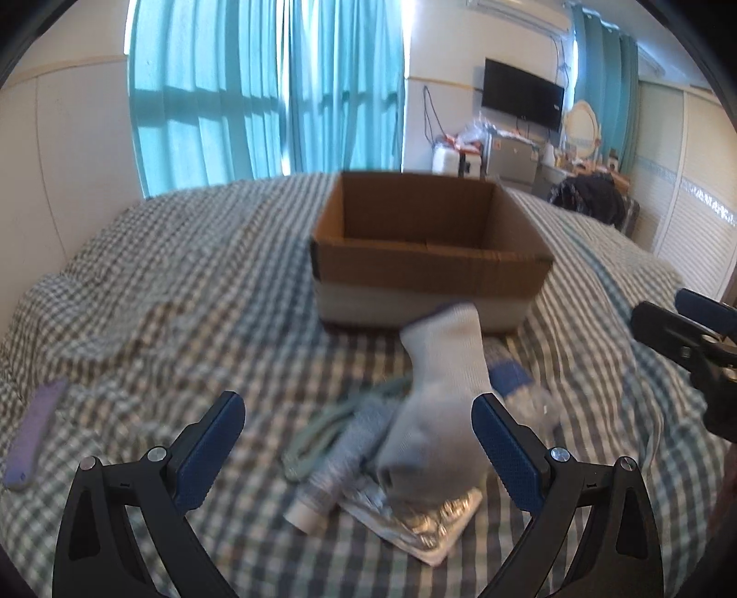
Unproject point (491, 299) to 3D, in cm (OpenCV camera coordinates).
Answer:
(11.9, -1.4, 23.3)

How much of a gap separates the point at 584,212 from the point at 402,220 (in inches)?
47.79

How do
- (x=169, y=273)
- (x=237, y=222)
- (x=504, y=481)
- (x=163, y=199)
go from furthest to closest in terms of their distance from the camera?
(x=163, y=199) > (x=237, y=222) > (x=169, y=273) > (x=504, y=481)

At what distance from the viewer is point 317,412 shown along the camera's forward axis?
221mm

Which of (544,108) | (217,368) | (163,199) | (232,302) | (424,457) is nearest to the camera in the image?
(424,457)

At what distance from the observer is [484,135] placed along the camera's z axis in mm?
1471

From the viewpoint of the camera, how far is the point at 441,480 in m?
0.12

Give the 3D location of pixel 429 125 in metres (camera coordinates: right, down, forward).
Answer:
(0.529, -1.406, 1.710)

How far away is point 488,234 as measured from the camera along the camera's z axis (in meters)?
0.36

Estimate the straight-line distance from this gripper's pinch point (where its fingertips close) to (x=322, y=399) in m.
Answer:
0.11

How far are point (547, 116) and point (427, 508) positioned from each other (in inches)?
99.57

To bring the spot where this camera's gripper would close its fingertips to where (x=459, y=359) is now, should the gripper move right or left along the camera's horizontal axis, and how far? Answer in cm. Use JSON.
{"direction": "right", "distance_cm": 6.1}

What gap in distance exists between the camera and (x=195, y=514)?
14.5cm

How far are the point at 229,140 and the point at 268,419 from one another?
4.604 feet

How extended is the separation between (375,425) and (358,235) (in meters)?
0.28

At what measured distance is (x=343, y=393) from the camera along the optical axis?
0.23 metres

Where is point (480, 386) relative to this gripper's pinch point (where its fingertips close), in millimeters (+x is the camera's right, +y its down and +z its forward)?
(68, 4, 12)

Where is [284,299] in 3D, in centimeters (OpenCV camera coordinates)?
(-8.3, -1.8, 31.4)

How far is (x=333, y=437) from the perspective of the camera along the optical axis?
0.646 feet

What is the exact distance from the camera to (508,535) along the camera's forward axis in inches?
4.84

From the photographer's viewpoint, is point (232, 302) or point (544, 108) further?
point (544, 108)

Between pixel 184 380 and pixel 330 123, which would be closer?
pixel 184 380

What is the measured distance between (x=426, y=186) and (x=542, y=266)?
0.20 m

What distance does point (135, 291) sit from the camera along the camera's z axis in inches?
12.63

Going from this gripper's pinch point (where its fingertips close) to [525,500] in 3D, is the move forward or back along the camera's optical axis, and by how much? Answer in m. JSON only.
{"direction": "back", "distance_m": 0.074}

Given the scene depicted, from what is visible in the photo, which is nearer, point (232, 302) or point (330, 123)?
point (232, 302)

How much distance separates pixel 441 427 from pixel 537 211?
1.800ft
